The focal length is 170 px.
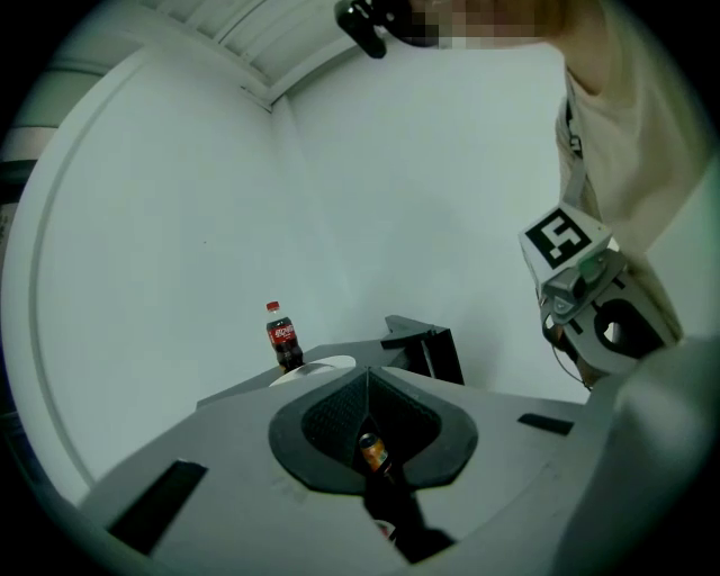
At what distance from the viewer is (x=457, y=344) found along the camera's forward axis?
23.79 inches

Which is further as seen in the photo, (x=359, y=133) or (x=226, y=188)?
(x=359, y=133)

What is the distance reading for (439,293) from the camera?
2.034 feet

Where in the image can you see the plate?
(316,367)

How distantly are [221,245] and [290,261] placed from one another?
28.6 centimetres

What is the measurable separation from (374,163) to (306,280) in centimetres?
61.5

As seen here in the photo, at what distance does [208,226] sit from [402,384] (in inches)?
24.69

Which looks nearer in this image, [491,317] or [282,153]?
[491,317]

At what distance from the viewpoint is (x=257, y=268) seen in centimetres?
52.7

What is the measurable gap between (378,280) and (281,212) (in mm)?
543

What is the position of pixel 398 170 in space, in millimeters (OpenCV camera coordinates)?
(151, -499, 638)

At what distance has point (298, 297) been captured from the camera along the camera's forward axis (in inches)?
26.10

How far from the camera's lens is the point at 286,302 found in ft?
1.980

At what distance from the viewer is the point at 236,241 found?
0.477m

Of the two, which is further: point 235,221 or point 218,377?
point 235,221

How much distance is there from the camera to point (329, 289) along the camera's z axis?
75.2 centimetres

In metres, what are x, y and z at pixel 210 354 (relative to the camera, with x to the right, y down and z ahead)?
(-0.392, 0.176, 0.332)

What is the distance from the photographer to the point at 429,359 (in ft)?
0.949
